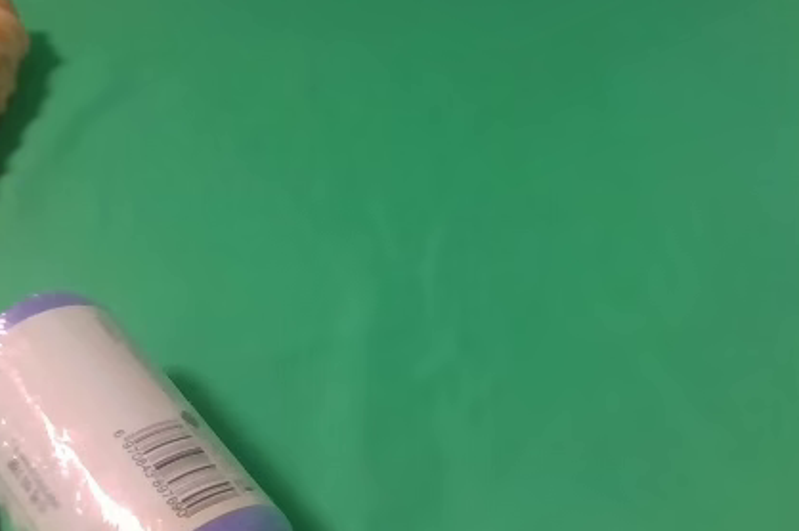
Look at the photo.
claw tip to the can seen at (111, 478) distance ... 23 cm.
